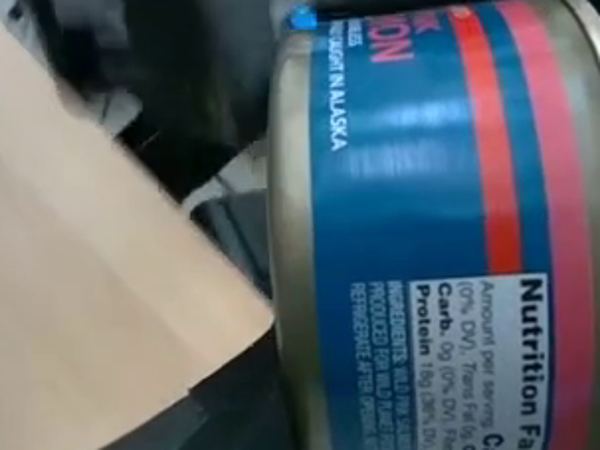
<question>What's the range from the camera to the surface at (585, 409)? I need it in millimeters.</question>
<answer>75 mm</answer>
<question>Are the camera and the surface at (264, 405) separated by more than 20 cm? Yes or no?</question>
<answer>no</answer>
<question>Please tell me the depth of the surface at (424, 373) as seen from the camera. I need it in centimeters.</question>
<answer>7.6 cm</answer>
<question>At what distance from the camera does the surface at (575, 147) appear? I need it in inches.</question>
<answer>2.8 in</answer>
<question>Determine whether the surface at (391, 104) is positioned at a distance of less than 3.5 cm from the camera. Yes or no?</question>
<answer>no</answer>
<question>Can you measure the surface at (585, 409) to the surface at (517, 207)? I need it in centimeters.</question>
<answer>2.7 cm</answer>
